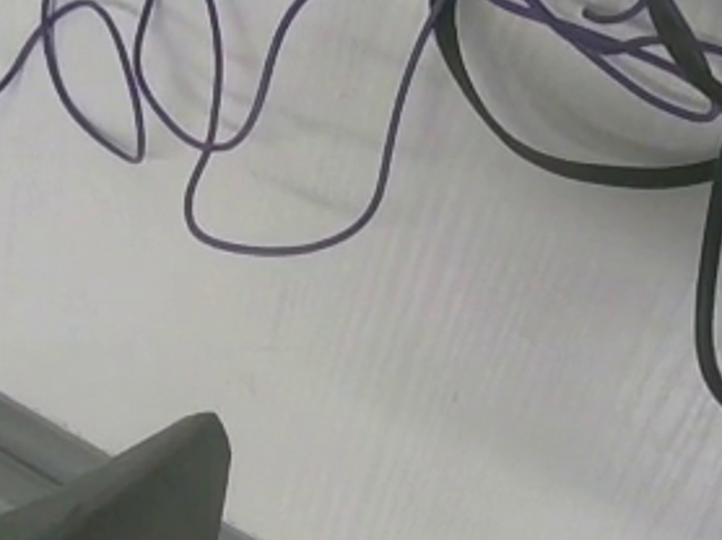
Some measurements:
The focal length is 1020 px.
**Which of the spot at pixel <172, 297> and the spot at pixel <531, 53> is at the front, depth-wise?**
the spot at pixel <531, 53>

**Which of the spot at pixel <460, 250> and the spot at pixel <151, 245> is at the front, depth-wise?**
the spot at pixel <460, 250>

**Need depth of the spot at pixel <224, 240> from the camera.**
around 0.282 m

